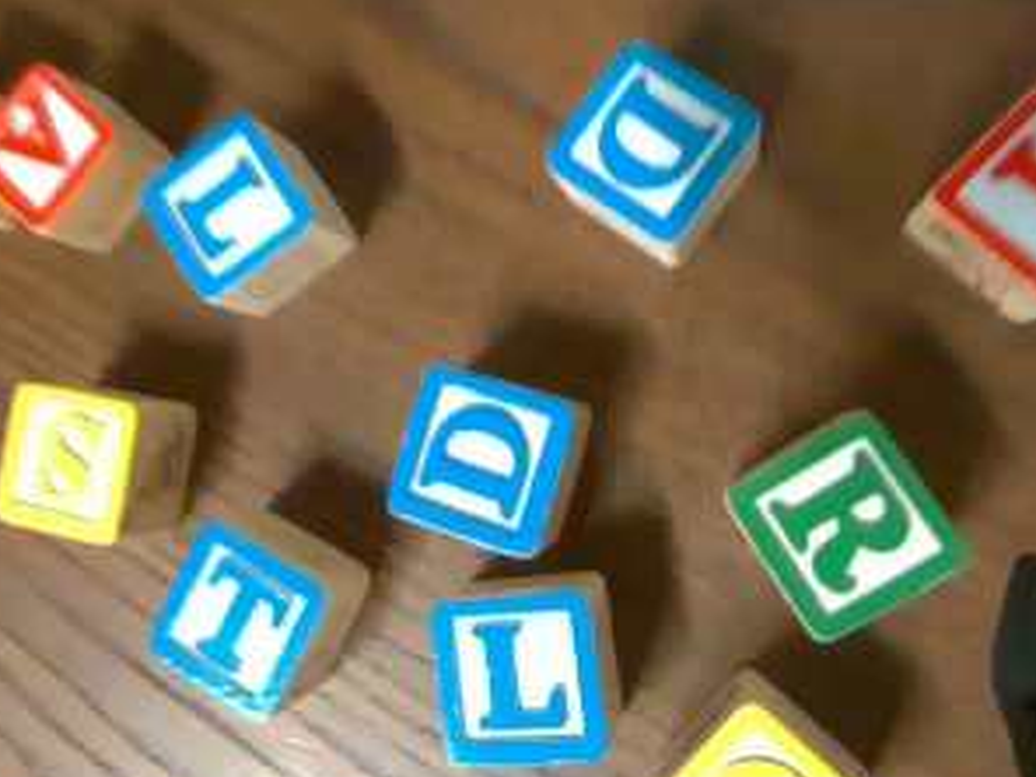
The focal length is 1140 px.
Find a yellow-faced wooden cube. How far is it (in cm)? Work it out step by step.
Position in the image: (92, 481)
Edges: (6, 451), (182, 480)
Apparent size = √((182 - 6)² + (480 - 451)²) = 178 px
True size ≈ 3.9 cm
Distance from the camera = focal length × true size / apparent size = 1140 × 3.9 / 178 = 25.0 cm
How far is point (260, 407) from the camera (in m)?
0.264
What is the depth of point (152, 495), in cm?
24.9
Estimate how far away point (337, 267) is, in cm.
26.3
